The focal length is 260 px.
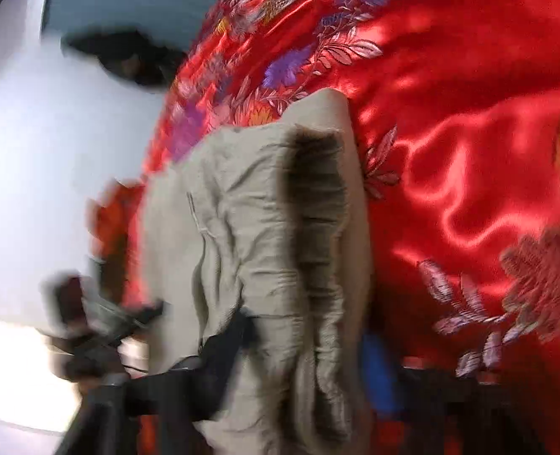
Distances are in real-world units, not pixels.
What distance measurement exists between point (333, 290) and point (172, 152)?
0.412m

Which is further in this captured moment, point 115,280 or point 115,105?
point 115,105

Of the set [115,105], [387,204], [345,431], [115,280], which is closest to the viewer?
[345,431]

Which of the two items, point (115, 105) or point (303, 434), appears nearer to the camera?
point (303, 434)

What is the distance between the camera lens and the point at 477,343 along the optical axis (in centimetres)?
6.6

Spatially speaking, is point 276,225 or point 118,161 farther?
point 118,161

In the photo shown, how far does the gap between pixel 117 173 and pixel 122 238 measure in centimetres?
85.5

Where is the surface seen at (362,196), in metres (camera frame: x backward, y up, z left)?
(-0.111, 0.014, -0.037)

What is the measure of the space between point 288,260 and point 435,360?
0.073m

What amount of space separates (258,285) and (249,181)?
0.135 ft

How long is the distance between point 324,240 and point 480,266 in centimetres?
6.2

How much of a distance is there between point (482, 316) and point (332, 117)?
0.113 metres

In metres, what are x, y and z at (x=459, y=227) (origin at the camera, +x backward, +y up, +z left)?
(-0.080, 0.001, -0.068)

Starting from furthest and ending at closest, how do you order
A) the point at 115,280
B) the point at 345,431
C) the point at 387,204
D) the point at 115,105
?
the point at 115,105 > the point at 115,280 > the point at 387,204 > the point at 345,431

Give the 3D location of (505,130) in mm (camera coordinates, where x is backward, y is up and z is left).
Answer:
(-66, 41, -88)

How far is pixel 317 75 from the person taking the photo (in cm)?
16.1

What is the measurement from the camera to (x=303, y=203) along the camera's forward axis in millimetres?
102

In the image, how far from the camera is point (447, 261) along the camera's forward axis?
3.26 inches

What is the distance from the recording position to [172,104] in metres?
0.510

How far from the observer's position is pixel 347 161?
4.13 inches

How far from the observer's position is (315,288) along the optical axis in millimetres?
95

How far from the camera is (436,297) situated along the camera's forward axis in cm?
8.4

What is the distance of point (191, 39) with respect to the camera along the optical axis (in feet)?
6.609
